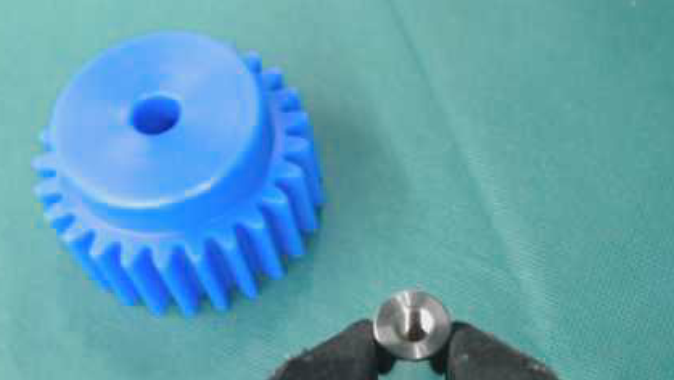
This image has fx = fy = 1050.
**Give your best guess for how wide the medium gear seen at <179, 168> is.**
3.0 inches.

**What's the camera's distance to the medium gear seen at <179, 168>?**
10.9 inches.

